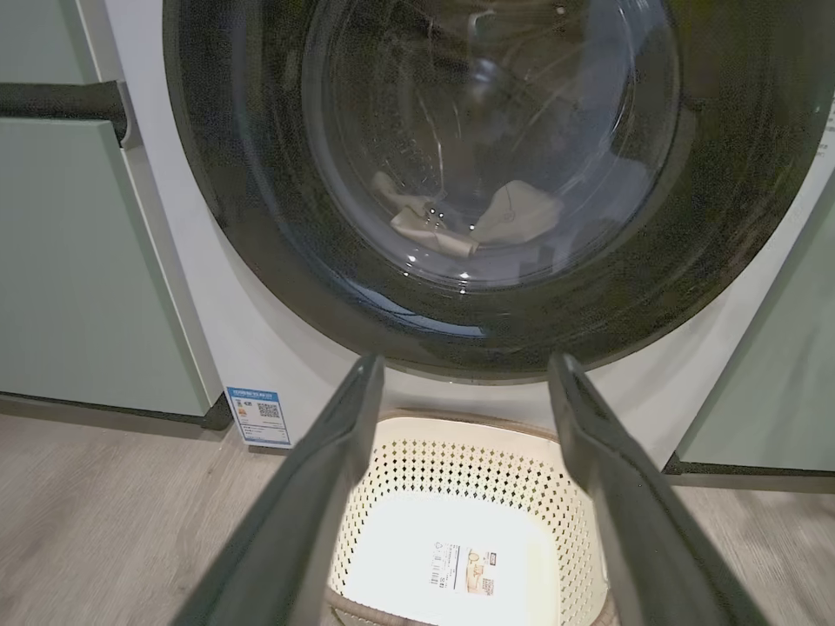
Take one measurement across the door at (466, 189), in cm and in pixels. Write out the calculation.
True span ≈ 46.2 cm
Endpoints: (200, 189), (798, 189)
Span in pixels = 798 - 200 = 598 px
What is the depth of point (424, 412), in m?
0.522
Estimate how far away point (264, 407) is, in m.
0.549
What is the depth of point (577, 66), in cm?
32.7
